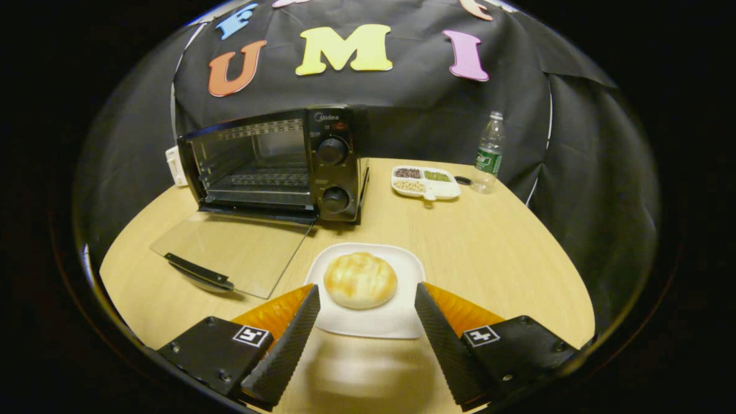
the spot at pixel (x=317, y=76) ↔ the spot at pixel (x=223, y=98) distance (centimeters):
45.7
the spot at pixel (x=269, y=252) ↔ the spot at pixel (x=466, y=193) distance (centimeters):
45.1
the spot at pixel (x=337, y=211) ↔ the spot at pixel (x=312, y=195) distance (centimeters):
5.3
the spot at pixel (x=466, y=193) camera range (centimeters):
44.0
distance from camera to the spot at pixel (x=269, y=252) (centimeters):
27.8
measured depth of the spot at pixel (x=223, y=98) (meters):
0.552
